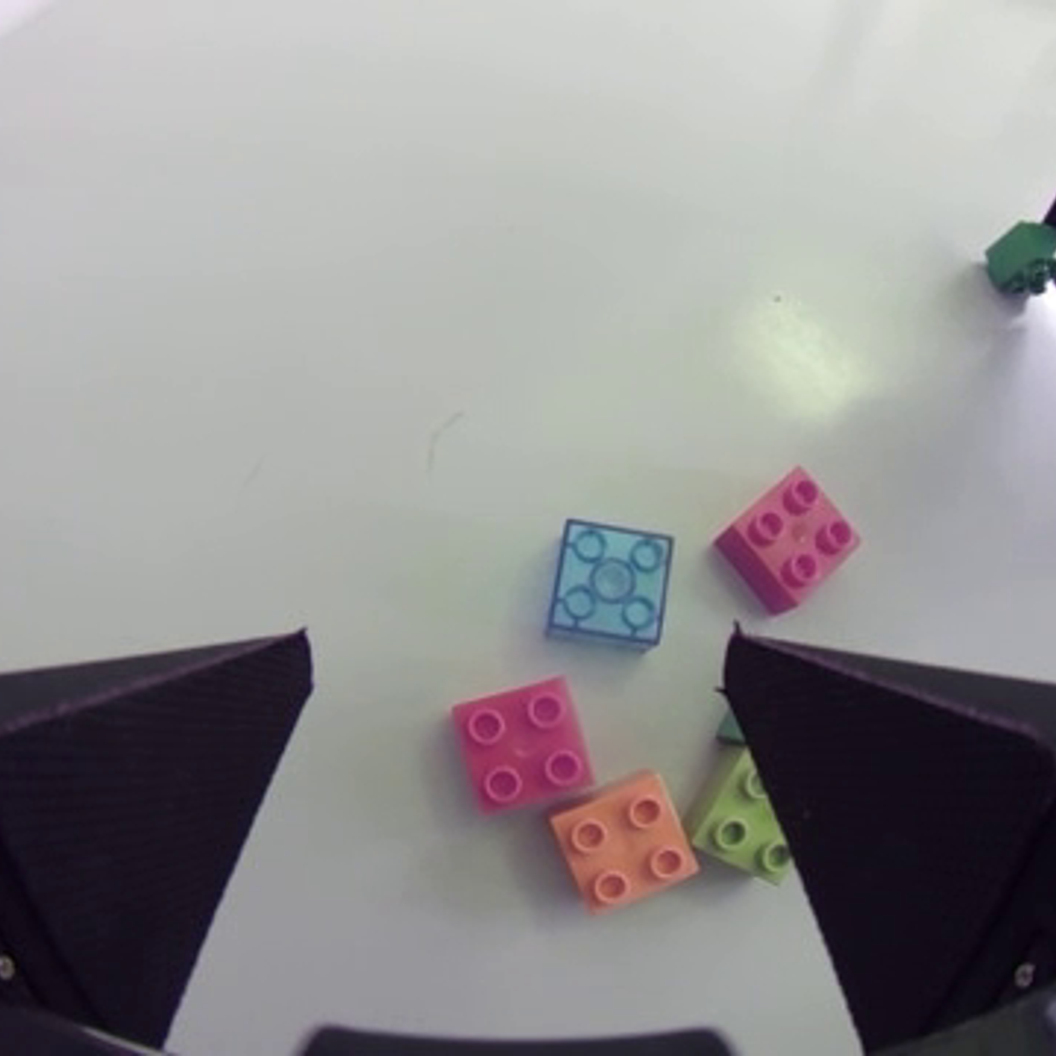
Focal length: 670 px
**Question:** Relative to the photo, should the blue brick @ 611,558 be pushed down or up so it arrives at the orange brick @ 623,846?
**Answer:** down

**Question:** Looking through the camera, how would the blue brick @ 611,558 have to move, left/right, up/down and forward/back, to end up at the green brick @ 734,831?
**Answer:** right by 0.032 m / down by 0.072 m / back by 0.028 m

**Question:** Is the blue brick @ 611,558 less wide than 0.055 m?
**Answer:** yes

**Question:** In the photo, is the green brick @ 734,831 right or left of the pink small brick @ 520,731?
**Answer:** right

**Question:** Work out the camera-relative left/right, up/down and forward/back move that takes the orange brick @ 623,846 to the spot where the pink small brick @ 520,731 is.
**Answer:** left by 0.027 m / up by 0.030 m / forward by 0.012 m

